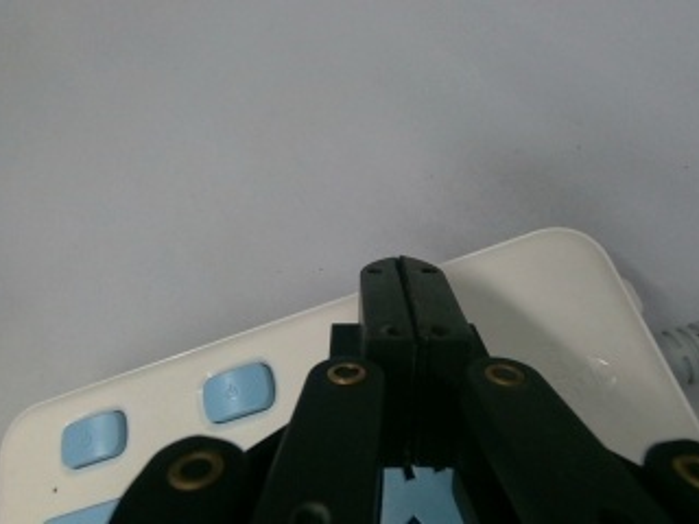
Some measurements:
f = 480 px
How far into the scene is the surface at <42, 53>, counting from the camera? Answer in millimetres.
246mm from the camera.
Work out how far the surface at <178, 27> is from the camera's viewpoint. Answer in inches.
Close to 8.6in.
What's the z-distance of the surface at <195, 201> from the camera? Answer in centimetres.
About 17.9cm.
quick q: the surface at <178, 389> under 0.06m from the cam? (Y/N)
N.
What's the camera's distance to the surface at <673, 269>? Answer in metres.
0.122m or so.
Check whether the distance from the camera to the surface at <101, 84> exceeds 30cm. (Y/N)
N.
